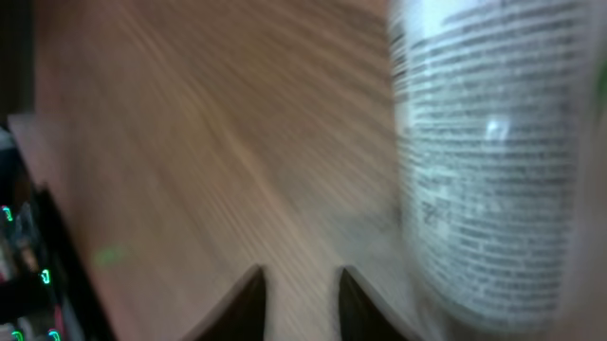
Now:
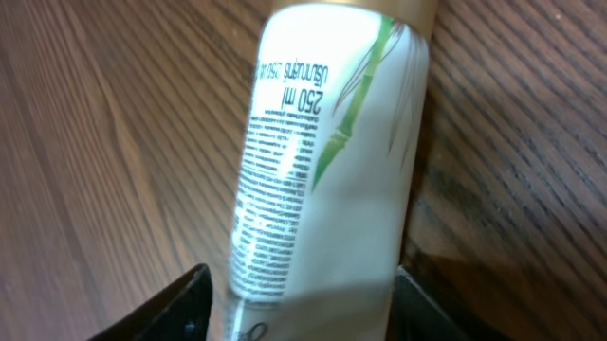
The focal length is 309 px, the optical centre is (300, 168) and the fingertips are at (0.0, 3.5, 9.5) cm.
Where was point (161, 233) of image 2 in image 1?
[301, 232]
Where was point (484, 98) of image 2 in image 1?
out of view
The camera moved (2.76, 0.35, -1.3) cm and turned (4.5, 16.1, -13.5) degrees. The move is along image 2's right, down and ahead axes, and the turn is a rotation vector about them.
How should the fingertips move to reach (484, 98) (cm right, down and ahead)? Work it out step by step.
In image 1: out of view, so can't triangulate
Estimated depth ~ 9.9 cm
Right of the camera = (x - centre x) * depth / focal length = (484 - 300) * 9.9 / 309 = 5.9 cm
Down from the camera = (y - centre y) * depth / focal length = (98 - 168) * 9.9 / 309 = -2.2 cm
From the fingertips = (right, down, depth) - fingertips = (5.9, -2.2, 9.9) - (0.0, 3.5, 9.5) = (5.9, -5.7, 0.4) cm
Would the fingertips close on that exact spot? no
